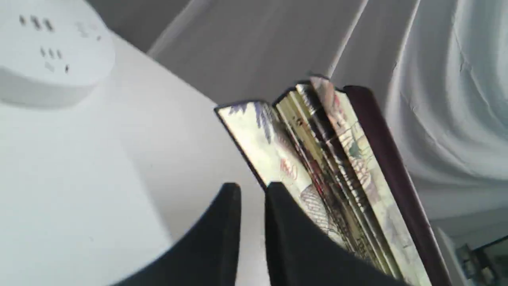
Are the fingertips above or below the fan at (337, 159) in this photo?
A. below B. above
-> A.
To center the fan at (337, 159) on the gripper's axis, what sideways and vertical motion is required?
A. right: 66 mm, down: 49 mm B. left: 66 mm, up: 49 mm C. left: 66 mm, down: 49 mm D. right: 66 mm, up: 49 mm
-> A.
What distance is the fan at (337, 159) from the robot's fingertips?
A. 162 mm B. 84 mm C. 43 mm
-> A.
